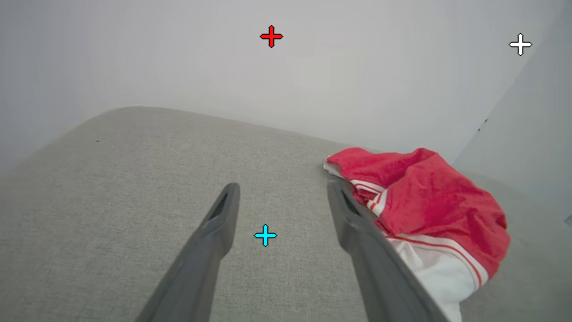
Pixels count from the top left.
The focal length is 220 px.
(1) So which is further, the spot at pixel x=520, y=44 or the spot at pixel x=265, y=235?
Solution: spot at pixel x=520, y=44
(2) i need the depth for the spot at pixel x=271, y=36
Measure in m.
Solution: 0.535
